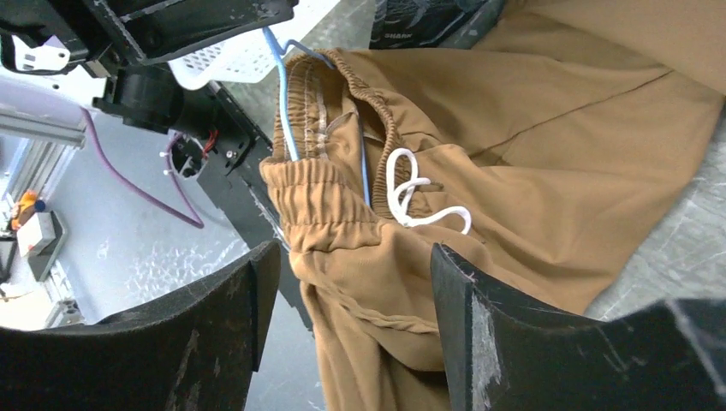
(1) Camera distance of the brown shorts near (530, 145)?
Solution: ~13.3 in.
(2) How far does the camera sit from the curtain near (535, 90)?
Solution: Can't see any curtain.
